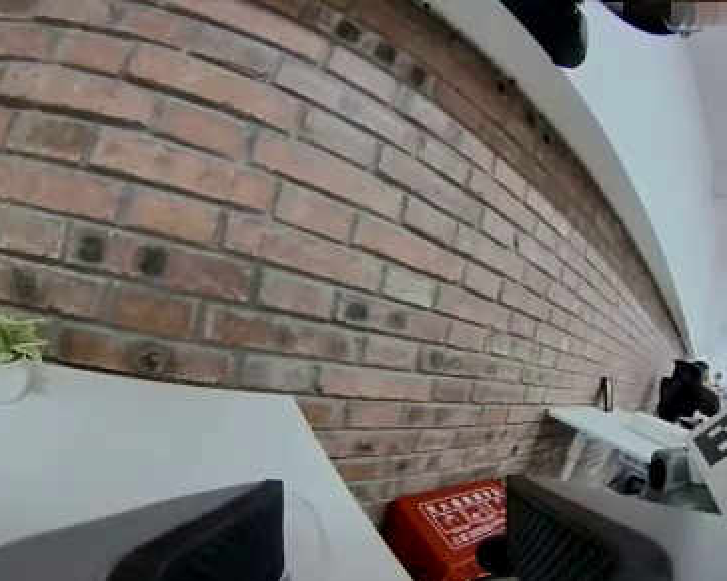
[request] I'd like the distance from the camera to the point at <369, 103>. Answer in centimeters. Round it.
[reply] 44 cm
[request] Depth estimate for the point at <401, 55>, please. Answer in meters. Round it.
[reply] 0.45 m
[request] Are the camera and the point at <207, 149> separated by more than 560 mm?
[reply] no
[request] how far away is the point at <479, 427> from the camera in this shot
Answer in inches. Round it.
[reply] 26 in
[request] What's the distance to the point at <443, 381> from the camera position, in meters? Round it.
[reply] 0.58 m
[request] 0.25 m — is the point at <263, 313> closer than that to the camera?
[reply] no
